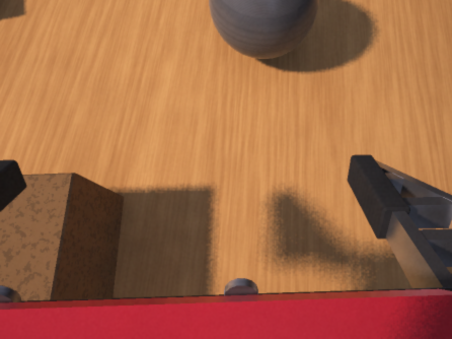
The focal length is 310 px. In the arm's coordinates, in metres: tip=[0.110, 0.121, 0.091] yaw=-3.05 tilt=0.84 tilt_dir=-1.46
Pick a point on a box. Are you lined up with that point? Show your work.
Box: at (61, 239)
Spot straight below the gripper: (219, 212)
Error right in the image ≈ -0.056 m
Error up in the image ≈ -0.017 m
Image right, in the arm's axes = (cos(yaw), sin(yaw)) = (cos(-3.05), sin(-3.05)) = (-0.996, -0.091)
Image up, in the arm's axes = (-sin(yaw), cos(yaw)) = (0.091, -0.996)
Move = error right * image right + error up * image up = -0.056 * (-0.996, -0.091) + (-0.017) * (0.091, -0.996) = (0.054, 0.022) m
Target = tip + move = (0.110, 0.121) + (0.054, 0.022) = (0.164, 0.143) m
Length of the move = sqrt(0.054^2 + 0.022^2) = 0.058 m
Lined up (within 0.02 m)? 0.058 >= 0.02, so no
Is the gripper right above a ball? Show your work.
Ball: at (264, 0)
Spot straight below the gripper: (219, 212)
Error right in the image ≈ 0.027 m
Error up in the image ≈ 0.098 m
Image right, in the arm's axes = (cos(yaw), sin(yaw)) = (cos(-3.05), sin(-3.05)) = (-0.996, -0.091)
Image up, in the arm's axes = (-sin(yaw), cos(yaw)) = (0.091, -0.996)
Move = error right * image right + error up * image up = 0.027 * (-0.996, -0.091) + 0.098 * (0.091, -0.996) = (-0.018, -0.100) m
Target = tip + move = (0.110, 0.121) + (-0.018, -0.100) = (0.092, 0.021) m
Length of the move = sqrt((-0.018)^2 + (-0.100)^2) = 0.102 m
Lined up (within 0.02 m)? 0.102 >= 0.02, so no
